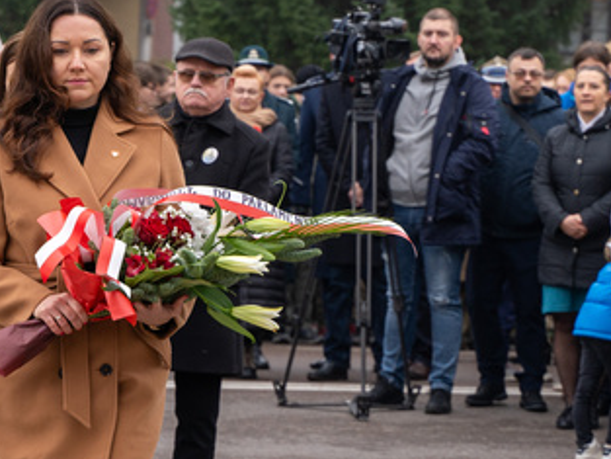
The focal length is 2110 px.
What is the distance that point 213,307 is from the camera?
5.67 m

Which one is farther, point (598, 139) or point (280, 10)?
point (280, 10)

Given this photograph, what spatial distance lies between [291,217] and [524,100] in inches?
351

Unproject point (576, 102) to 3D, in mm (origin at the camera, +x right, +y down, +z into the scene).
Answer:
(1662, -775, 13140)

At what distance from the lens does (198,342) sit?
28.1ft

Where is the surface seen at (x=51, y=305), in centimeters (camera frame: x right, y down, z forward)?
(-65, 20, 541)

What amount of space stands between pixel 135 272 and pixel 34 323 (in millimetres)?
299

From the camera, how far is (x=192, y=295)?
562cm

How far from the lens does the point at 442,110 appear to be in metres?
13.8

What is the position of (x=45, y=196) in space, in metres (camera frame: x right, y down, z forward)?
(-0.71, -0.09, 5.76)

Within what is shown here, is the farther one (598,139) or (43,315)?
(598,139)

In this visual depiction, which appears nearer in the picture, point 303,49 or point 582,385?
point 582,385

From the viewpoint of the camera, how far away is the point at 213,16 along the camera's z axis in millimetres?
27101

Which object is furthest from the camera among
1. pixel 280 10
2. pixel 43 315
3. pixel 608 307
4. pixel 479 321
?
pixel 280 10

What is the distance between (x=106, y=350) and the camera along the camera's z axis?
5651mm

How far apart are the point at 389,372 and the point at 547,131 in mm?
1961

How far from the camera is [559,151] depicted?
1313 centimetres

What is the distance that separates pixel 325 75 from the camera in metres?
14.3

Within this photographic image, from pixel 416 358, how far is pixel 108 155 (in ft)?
31.5

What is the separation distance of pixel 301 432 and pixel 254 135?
143 inches

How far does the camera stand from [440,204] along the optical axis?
13770 millimetres

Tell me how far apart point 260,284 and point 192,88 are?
3.48 m

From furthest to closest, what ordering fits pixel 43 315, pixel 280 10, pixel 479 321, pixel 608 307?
pixel 280 10 → pixel 479 321 → pixel 608 307 → pixel 43 315
